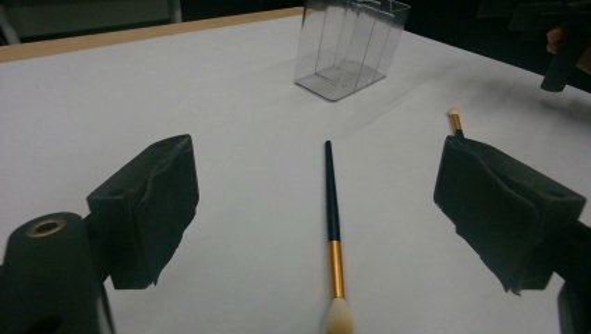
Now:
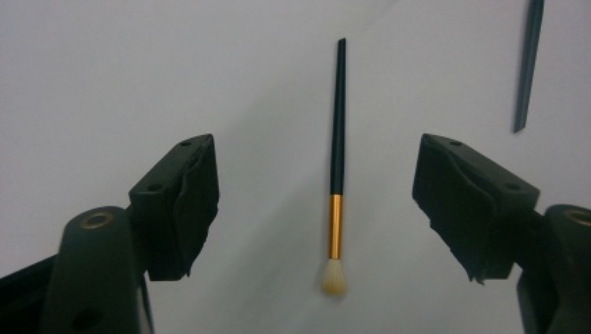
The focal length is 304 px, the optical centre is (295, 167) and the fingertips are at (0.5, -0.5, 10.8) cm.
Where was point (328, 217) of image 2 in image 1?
[328, 261]
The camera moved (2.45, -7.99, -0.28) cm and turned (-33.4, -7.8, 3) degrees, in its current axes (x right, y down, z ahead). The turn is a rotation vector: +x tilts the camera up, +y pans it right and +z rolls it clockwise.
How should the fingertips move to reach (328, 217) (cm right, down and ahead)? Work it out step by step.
In image 1: (328, 261)
Lens distortion: small
With the camera's turn undone = (328, 261) rotated by (33.4, 7.8, -3) degrees = (372, 75)
Shift in y = 75 - 217 = -142 px
Pixels from centre = 75 - 167 = -92 px
Depth = (focal length * move down - pixels from centre * move ahead) / shift = (304 * (-7.99) - (-92) * (-0.28)) / (-142) = (-2428.96 - 25.76) / (-142) = -2454.72 / (-142) = 17.3 cm
Right of the camera = (x - centre x) * depth / focal length = (328 - 295) * 17.3 / 304 = 1.9 cm
Down from the camera = (y - centre y) * depth / focal length = (217 - 167) * 17.3 / 304 = 2.8 cm
From the fingertips = (right, down, depth) - fingertips = (1.9, 2.8, 17.3) - (0.5, -0.5, 10.8) = (1.4, 3.3, 6.5) cm
Between the fingers? no
